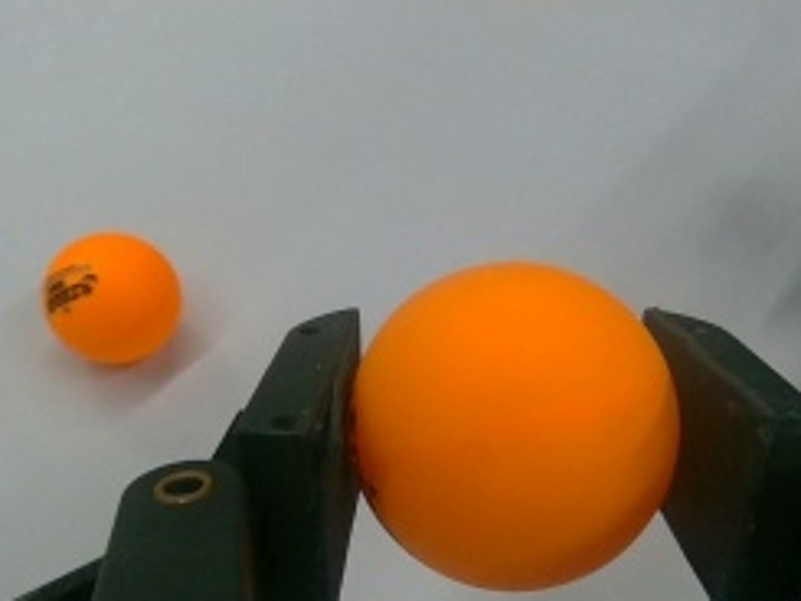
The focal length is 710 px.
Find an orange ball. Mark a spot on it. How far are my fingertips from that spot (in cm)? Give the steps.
Where the fingertips would meet: pixel (492, 400), depth ≈ 11.2 cm
Orange ball: pixel (112, 289), depth ≈ 20.3 cm
Ahead = object depth − fingertip depth = 20.3 − 11.2 = 9.1 cm
Right of the fingertips ≈ -10.0 cm
Down from the fingertips ≈ -2.6 cm
Total distance = √(ahead² + right² + down²) = √(9.1² + (-10.0)² + (-2.6)²) = 13.8 cm
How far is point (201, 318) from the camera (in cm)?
24.4
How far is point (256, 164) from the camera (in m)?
0.288
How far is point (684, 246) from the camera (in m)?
0.290
